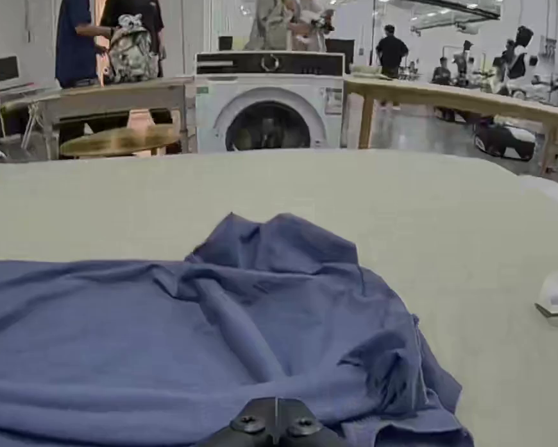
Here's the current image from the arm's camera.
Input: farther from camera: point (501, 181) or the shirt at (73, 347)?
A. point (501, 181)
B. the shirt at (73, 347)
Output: A.
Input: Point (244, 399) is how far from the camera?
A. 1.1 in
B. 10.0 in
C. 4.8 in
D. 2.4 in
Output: B.
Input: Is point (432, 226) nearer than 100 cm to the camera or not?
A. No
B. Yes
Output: B.
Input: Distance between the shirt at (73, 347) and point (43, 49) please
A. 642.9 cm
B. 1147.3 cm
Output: A.
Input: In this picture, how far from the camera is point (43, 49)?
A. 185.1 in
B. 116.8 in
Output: A.
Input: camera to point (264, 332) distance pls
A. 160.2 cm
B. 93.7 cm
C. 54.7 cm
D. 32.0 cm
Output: D.
